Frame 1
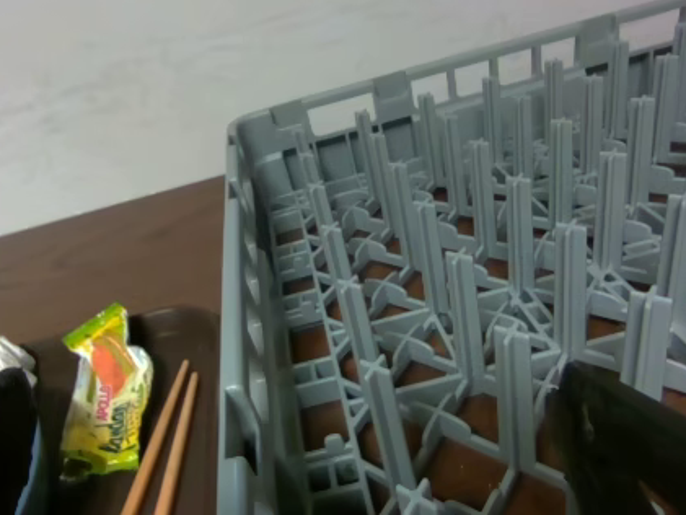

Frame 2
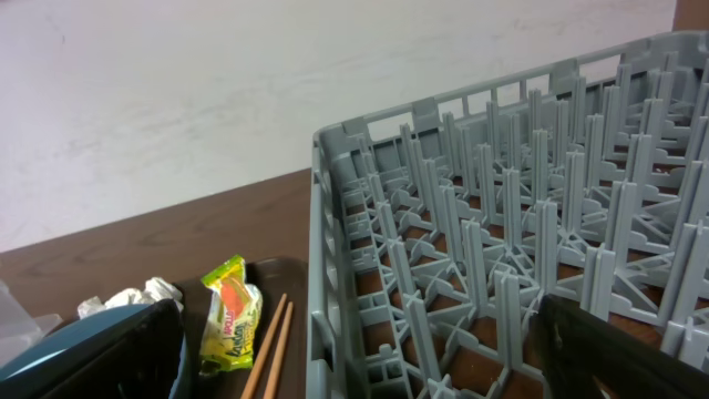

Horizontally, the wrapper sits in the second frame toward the left.
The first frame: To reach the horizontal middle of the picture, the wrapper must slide right.
